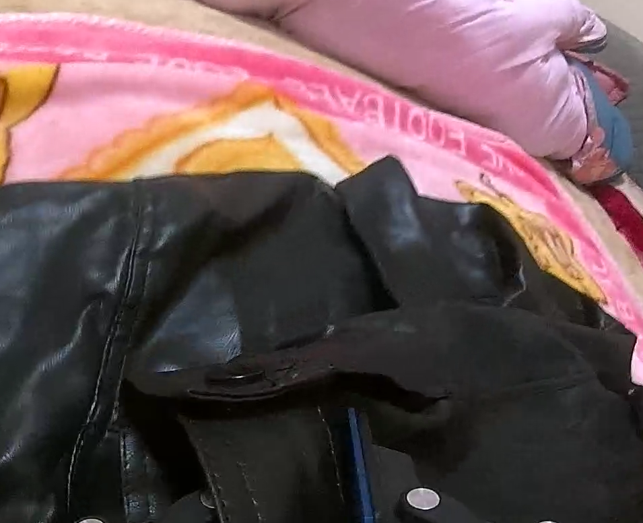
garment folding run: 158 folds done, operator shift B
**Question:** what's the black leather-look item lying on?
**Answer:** a pink patterned blanket

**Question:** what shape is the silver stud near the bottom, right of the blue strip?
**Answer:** It looks round, like a small flat disc.

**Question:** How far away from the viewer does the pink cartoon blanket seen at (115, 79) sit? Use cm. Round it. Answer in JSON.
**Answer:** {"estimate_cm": 29}

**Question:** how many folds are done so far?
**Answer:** 158 folds

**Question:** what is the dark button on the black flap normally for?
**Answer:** fastening the flap

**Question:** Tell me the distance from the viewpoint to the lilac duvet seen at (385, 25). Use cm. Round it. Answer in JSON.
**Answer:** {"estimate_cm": 61}

